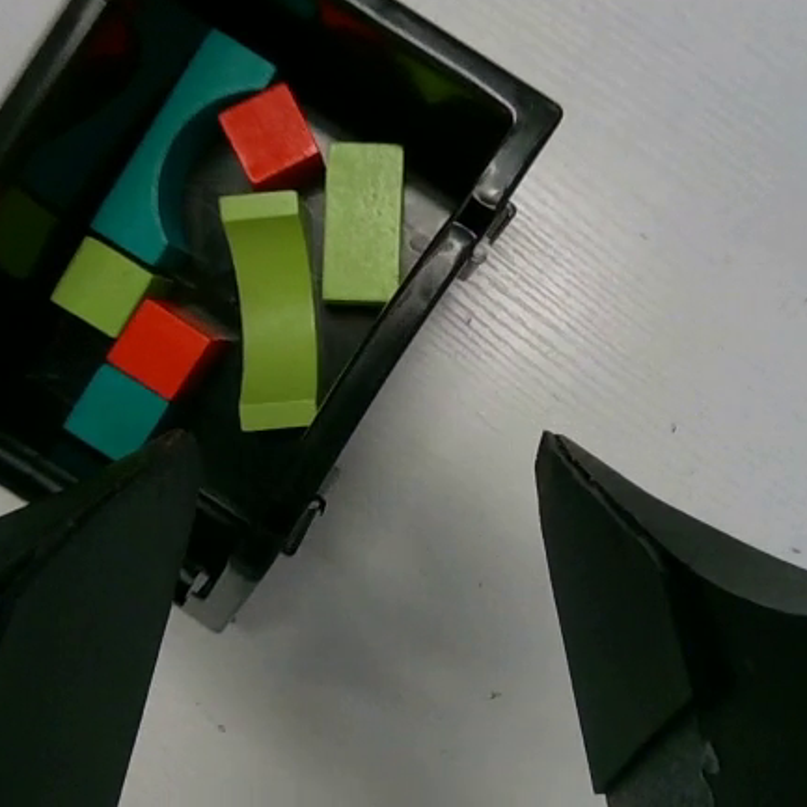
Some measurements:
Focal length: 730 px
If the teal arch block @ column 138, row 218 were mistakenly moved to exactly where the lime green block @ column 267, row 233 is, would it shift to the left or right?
right
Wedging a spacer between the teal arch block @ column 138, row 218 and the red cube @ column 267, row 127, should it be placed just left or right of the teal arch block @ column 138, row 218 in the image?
right
